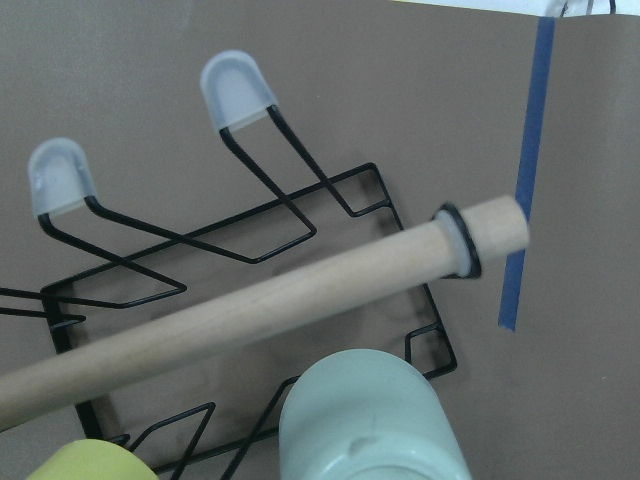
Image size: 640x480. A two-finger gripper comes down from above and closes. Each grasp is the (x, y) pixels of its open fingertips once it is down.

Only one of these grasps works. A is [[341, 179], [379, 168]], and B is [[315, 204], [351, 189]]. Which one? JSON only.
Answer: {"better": "B", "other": "finger_hits_object"}

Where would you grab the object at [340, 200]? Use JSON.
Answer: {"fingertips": [[303, 190], [358, 184]]}

